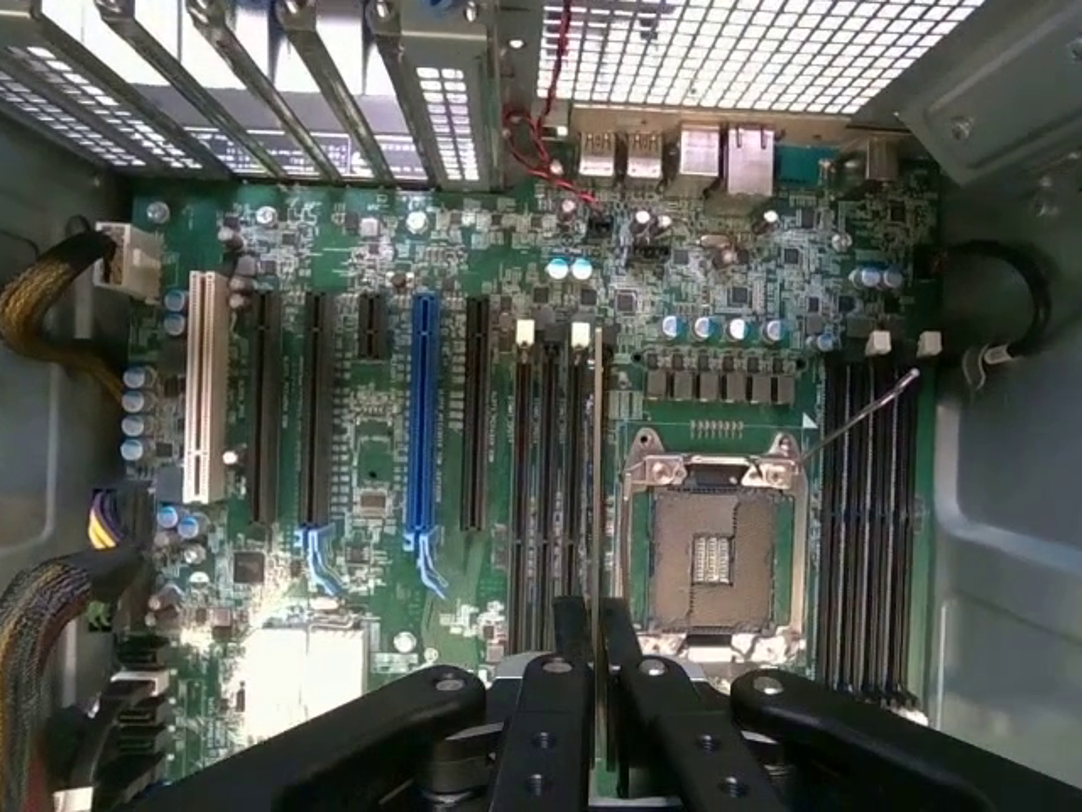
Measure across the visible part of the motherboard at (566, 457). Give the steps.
Actual size: about 31.5 cm
Opposite edges: (141, 480), (930, 438)
Size in pixels = sqrt((930 - 141)^2 + (480 - 438)^2) = 790 px
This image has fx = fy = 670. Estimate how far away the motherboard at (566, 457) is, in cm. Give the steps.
Distance = focal length * actual size / size in pixels = 670 * 31.5 / 790 = 26.7 cm
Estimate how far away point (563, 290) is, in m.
0.265
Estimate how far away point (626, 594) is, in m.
0.264
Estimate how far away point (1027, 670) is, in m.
0.221
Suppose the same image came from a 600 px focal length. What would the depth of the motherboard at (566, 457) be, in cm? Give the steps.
Distance = focal length * actual size / size in pixels = 600 * 31.5 / 790 = 23.9 cm
